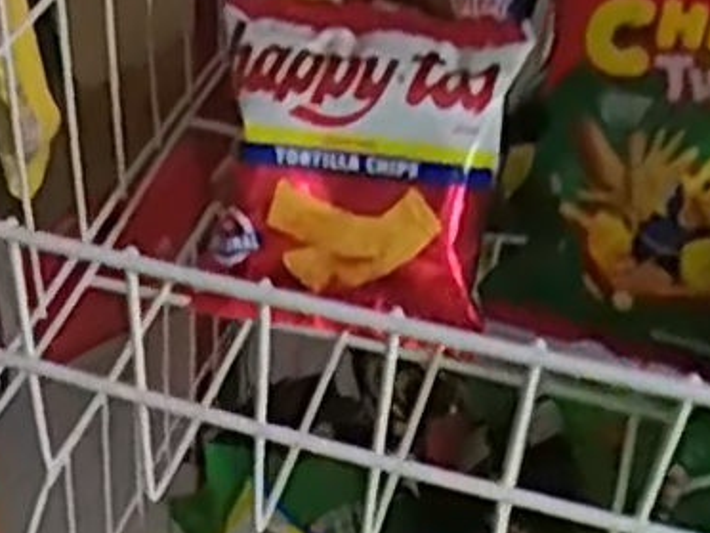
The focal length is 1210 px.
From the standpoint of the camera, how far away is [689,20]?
1.609 feet

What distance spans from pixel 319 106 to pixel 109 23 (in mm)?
100

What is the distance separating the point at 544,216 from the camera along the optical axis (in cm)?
52.7

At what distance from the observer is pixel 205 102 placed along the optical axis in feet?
2.090

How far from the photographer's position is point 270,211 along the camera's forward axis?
0.493m

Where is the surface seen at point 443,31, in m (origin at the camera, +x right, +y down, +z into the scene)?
(0.036, -0.097, 0.510)

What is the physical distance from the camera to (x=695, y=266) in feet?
1.583

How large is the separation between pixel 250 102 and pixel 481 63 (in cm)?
9.5

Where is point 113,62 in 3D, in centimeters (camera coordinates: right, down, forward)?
(-10.5, -8.8, 52.1)

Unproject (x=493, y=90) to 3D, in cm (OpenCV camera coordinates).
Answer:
(5.4, -6.9, 49.0)

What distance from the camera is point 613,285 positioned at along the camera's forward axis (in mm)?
490

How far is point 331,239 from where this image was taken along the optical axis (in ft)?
1.623

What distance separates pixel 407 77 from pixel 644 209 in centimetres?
10.6

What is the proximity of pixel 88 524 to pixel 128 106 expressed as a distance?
23.6 cm

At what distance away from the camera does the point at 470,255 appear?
50.2cm

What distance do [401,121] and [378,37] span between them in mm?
38

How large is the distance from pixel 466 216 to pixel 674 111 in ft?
0.299

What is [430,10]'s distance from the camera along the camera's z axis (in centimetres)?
52.4
